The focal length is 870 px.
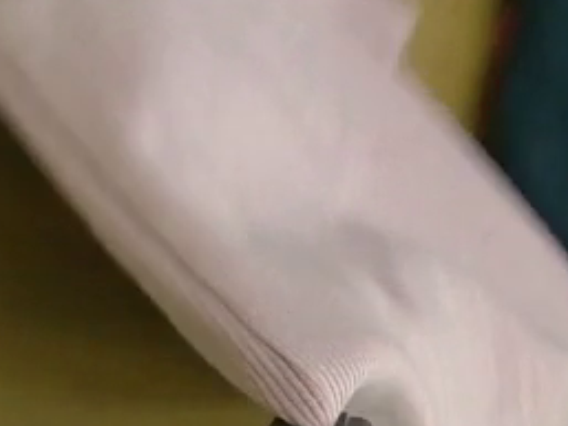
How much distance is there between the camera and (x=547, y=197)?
58.1 cm

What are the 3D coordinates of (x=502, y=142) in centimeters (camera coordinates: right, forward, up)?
(14.3, 56.4, 4.6)

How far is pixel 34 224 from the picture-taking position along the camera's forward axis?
313 millimetres

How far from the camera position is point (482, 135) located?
1.830 ft

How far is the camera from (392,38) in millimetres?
473

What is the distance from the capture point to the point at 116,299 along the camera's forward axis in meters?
0.332

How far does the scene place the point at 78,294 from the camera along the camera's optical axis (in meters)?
0.321

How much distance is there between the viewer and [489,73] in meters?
0.574

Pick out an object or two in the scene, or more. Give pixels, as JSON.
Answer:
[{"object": "cloth", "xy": [308, 232]}]

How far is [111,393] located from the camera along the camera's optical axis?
0.324 m
